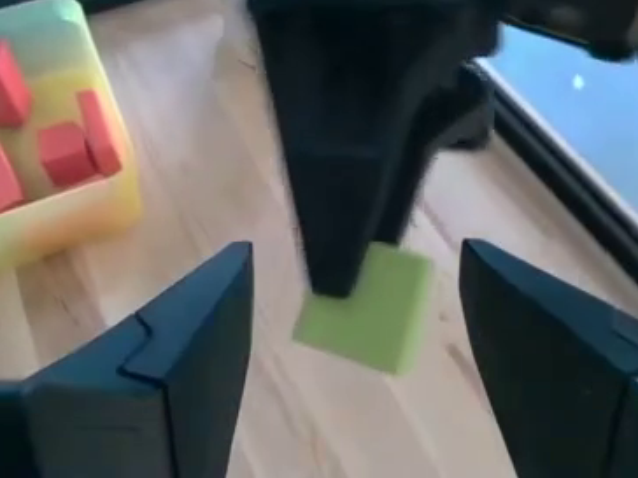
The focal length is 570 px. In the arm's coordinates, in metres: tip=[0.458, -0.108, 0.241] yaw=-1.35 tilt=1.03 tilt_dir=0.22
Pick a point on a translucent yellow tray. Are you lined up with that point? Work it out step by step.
Translucent yellow tray: at (58, 219)
Spot straight below the gripper: (343, 369)
Offset right in the picture ≈ -0.161 m
Offset up in the picture ≈ 0.136 m
Picture right, in the arm's axes = (cos(yaw), sin(yaw)) = (cos(-1.35), sin(-1.35)) = (0.219, -0.976)
Picture up, in the arm's axes = (-sin(yaw), cos(yaw)) = (0.976, 0.219)
Move = offset right · picture right + offset up · picture up = -0.161 · (0.219, -0.976) + 0.136 · (0.976, 0.219) = (0.097, 0.187) m
Goal = tip + move = (0.458, -0.108) + (0.097, 0.187) = (0.555, 0.079) m
Length of the move = √(0.097² + 0.187²) = 0.211 m
Lined up (within 0.02 m)? 0.211 ≥ 0.02, so no
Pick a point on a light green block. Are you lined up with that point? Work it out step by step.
Light green block: at (361, 328)
Spot straight below the gripper: (343, 369)
Offset right in the picture ≈ 0.005 m
Offset up in the picture ≈ 0.010 m
Picture right, in the arm's axes = (cos(yaw), sin(yaw)) = (cos(-1.35), sin(-1.35)) = (0.219, -0.976)
Picture up, in the arm's axes = (-sin(yaw), cos(yaw)) = (0.976, 0.219)
Move = offset right · picture right + offset up · picture up = 0.005 · (0.219, -0.976) + 0.010 · (0.976, 0.219) = (0.011, -0.003) m
Goal = tip + move = (0.458, -0.108) + (0.011, -0.003) = (0.469, -0.111) m
Length of the move = √(0.011² + (-0.003)²) = 0.011 m
Lined up (within 0.02 m)? 0.011 < 0.02, so yes
